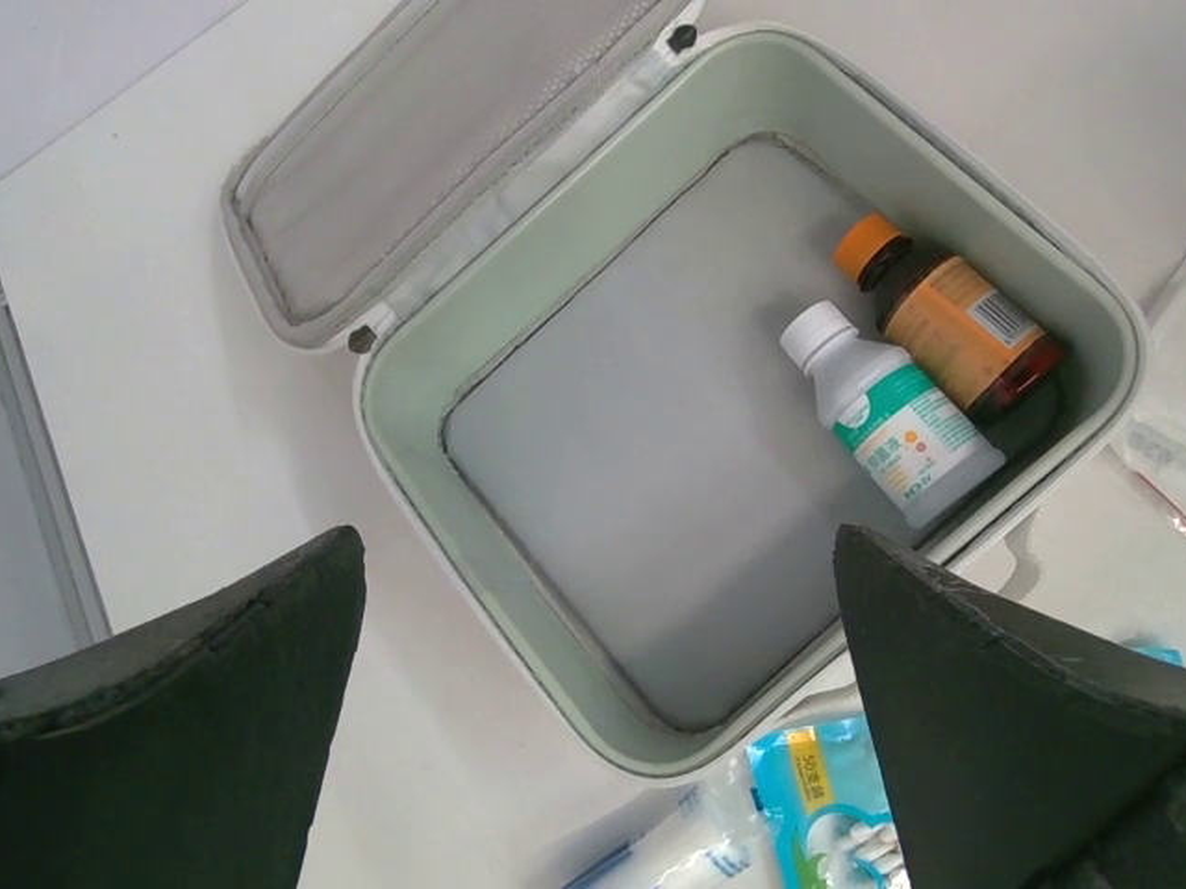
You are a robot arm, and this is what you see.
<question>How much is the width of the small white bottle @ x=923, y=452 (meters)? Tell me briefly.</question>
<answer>Side to side, the width of the small white bottle @ x=923, y=452 is about 0.041 m.</answer>
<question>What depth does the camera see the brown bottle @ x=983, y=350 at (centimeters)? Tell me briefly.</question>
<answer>Seen from the camera, the brown bottle @ x=983, y=350 lies at a depth of 31.1 cm.</answer>
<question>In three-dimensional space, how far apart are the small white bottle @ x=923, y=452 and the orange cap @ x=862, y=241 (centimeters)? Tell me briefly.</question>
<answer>From the small white bottle @ x=923, y=452 to the orange cap @ x=862, y=241 it is 9.7 cm.</answer>
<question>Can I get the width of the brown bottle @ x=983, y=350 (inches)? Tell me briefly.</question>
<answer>In reality, the brown bottle @ x=983, y=350 is 1.5 in wide.</answer>
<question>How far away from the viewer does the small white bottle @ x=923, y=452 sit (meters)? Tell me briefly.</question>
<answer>The distance from the camera to the small white bottle @ x=923, y=452 is 0.309 m.</answer>
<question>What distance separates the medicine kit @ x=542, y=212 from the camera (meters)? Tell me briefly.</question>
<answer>Looking through the camera, the medicine kit @ x=542, y=212 is about 0.342 m away.</answer>
